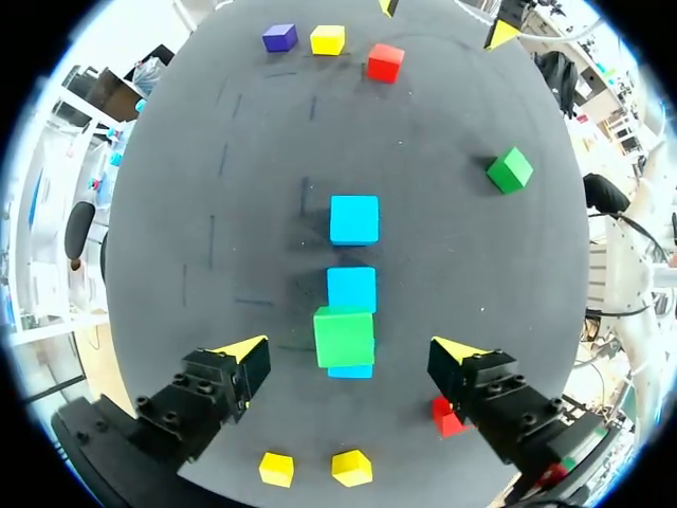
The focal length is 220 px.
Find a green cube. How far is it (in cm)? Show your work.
Position in the image: (344, 327)
Endpoints: (315, 338), (372, 333)
Size in the image = sqrt((372 - 315)^2 + (338 - 333)^2) = 57 px
Actual size: about 3.0 cm
Distance from the camera = focal length * actual size / size in the image = 220 * 3.0 / 57 = 11.6 cm
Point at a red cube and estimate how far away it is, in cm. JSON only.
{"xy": [384, 71], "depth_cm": 15.8}
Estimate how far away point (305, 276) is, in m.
0.168
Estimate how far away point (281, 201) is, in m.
0.170
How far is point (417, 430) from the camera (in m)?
0.165
